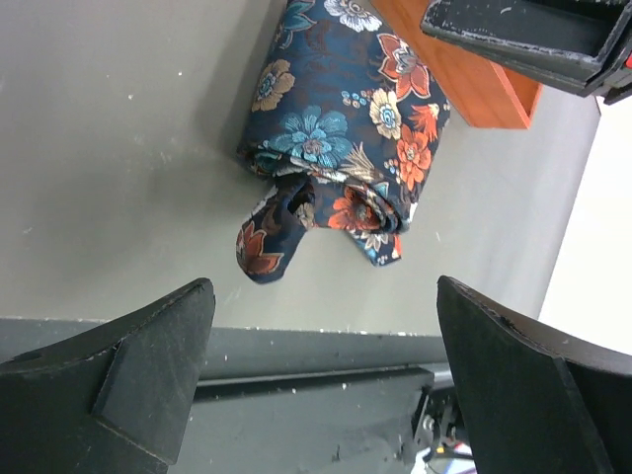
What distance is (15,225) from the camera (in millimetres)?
132

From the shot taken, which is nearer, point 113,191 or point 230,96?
point 113,191

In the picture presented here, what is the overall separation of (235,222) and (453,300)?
11.3cm

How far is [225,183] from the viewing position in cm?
18.5

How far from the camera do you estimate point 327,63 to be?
0.157 m

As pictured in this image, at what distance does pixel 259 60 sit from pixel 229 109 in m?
0.029

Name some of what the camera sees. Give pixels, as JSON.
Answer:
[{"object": "floral tie", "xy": [341, 147]}]

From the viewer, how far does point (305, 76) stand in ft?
0.511

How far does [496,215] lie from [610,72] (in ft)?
0.952

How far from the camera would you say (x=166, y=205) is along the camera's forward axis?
0.552 feet

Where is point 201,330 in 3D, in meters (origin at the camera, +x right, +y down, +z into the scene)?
(-0.042, 0.033, 0.136)

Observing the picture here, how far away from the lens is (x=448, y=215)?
34.8cm

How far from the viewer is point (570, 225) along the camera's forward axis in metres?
0.657

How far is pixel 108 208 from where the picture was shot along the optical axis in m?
0.152

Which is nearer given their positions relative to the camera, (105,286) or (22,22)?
(22,22)

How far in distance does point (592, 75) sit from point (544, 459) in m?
0.150

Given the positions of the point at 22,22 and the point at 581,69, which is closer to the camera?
the point at 22,22

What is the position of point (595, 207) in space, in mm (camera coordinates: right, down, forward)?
(461, -50, 640)
